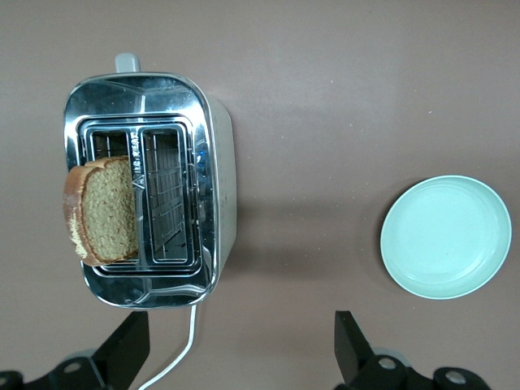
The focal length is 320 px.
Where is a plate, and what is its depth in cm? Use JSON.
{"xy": [447, 231], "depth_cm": 49.8}
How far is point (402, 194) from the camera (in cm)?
49.5
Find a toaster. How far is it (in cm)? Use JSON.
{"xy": [154, 118], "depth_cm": 30.6}
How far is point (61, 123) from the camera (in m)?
0.494
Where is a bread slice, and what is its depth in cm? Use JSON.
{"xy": [98, 194], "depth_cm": 29.8}
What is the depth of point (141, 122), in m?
0.308
